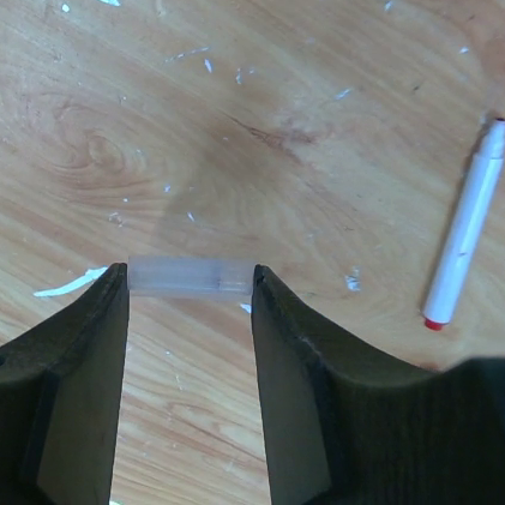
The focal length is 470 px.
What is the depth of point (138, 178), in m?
0.169
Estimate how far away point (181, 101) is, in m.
0.158
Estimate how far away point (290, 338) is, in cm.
8.9
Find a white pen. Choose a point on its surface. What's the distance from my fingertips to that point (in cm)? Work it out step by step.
Where the fingertips would meet: at (175, 275), depth: about 14.9 cm
White pen: at (480, 186), depth: about 16.0 cm
Forward = object depth - fingertip depth = 16.0 - 14.9 = 1.1 cm
Right of the fingertips: about 10.5 cm
Down from the fingertips: about -2.9 cm
Distance = sqrt(forward^2 + right^2 + down^2) = sqrt(1.1^2 + 10.5^2 + (-2.9)^2) = 10.9 cm
